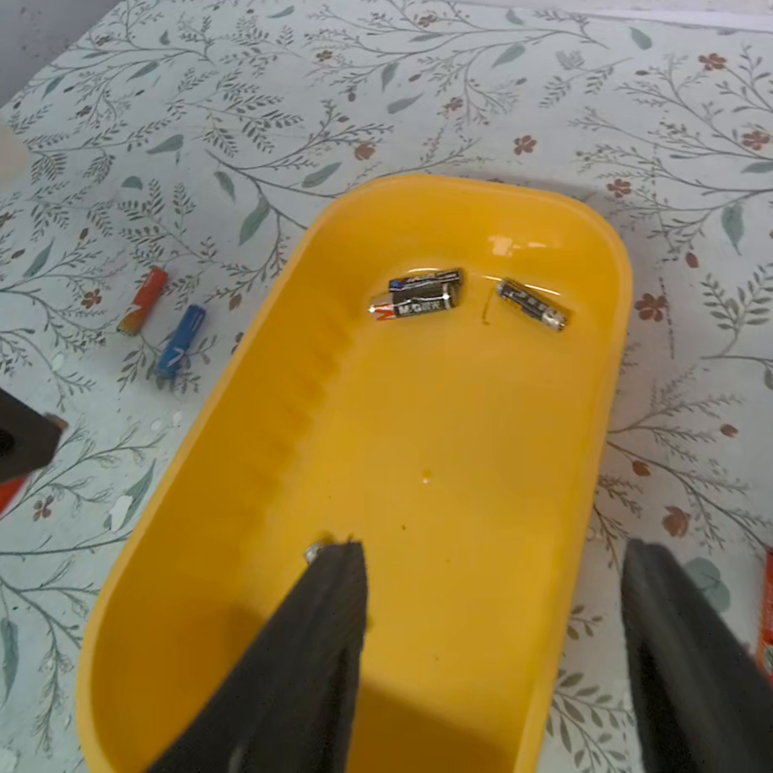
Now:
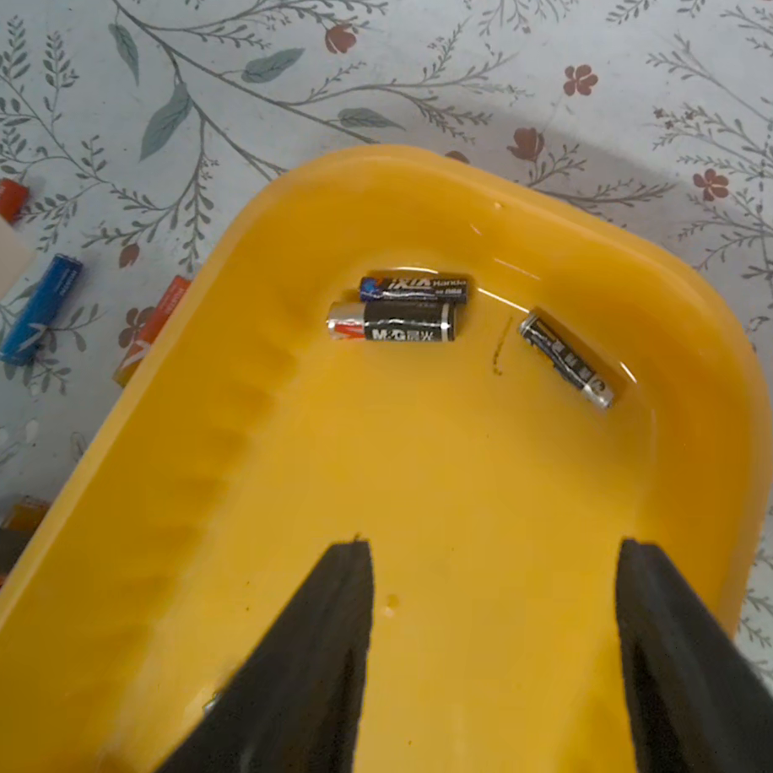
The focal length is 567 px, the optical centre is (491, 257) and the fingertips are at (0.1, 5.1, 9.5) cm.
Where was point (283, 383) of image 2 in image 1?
[344, 354]
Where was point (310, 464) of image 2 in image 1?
[365, 402]
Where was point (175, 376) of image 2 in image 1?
[267, 344]
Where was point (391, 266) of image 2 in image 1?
[408, 270]
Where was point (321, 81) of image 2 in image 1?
[353, 178]
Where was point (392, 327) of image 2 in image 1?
[412, 303]
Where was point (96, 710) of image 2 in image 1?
[227, 574]
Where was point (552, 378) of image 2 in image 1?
[521, 317]
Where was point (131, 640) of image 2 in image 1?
[251, 521]
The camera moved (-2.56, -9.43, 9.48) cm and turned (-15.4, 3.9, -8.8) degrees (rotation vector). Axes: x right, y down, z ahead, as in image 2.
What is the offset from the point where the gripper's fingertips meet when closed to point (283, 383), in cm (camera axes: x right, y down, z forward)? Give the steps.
Same point in image 1: (344, 354)
Lens distortion: small
With the camera's turn undone = (344, 354) rotated by (15.4, -3.9, 8.8) degrees = (301, 174)
Parallax in y = 174 − 383 = -209 px
Pixels from centre = 174 − 257 = -83 px
Depth = (focal length × move down − pixels from centre × move ahead) / parallax = (567 × (-9.43) − (-83) × 9.48) / (-209) = (-5346.81 − (-786.84)) / (-209) = -4559.97 / (-209) = 21.8 cm
Right of the camera ≈ -8.0 cm
Down from the camera ≈ 4.5 cm
Offset = (right, down, depth) − fingertips = (-8.0, 4.5, 21.8) − (0.1, 5.1, 9.5) = (-8.1, -0.6, 12.3) cm
If I closed now, would that point be between the fingertips? no
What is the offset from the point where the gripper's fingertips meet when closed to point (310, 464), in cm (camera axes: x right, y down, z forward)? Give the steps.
Same point in image 1: (365, 402)
Lens distortion: small
With the camera's turn undone = (365, 402) rotated by (15.4, -3.9, 8.8) degrees = (319, 225)
Parallax in y = 225 − 464 = -239 px
Pixels from centre = 225 − 257 = -32 px
Depth = (focal length × move down − pixels from centre × move ahead) / parallax = (567 × (-9.43) − (-32) × 9.48) / (-239) = (-5346.81 − (-303.36)) / (-239) = -5043.45 / (-239) = 21.1 cm
Right of the camera ≈ -6.7 cm
Down from the camera ≈ 7.2 cm
Offset = (right, down, depth) − fingertips = (-6.7, 7.2, 21.1) − (0.1, 5.1, 9.5) = (-6.8, 2.1, 11.6) cm
If I closed now, would that point be between the fingertips? no
